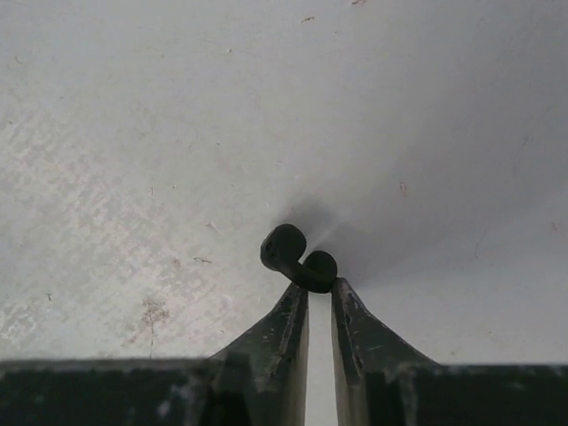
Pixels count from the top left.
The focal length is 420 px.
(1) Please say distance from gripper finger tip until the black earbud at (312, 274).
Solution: 0.9 centimeters, roughly.
